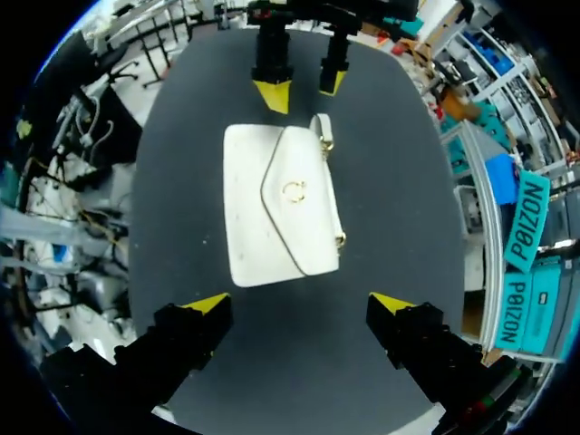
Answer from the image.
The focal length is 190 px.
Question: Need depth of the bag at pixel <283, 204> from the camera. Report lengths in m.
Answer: 0.215 metres.

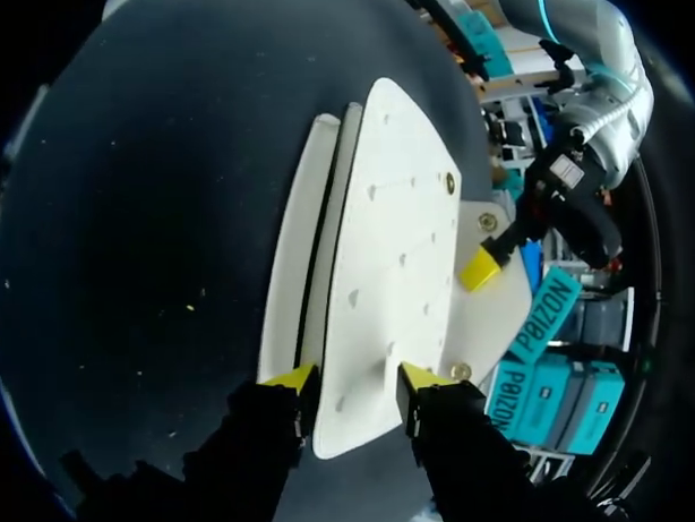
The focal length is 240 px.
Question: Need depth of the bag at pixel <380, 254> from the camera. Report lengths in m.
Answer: 0.113 metres.

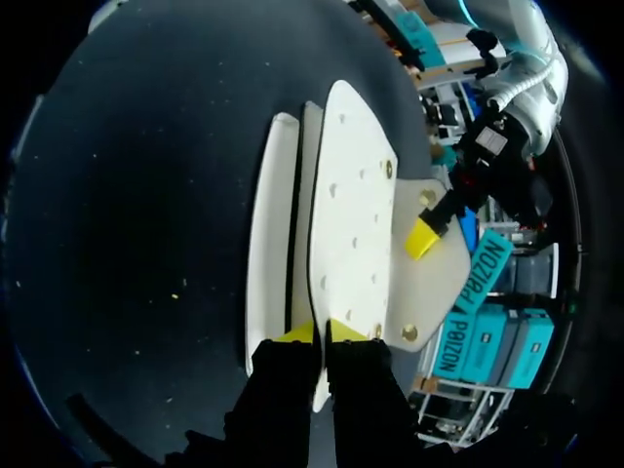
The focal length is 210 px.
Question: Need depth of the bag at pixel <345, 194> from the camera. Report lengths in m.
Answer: 0.119 metres.

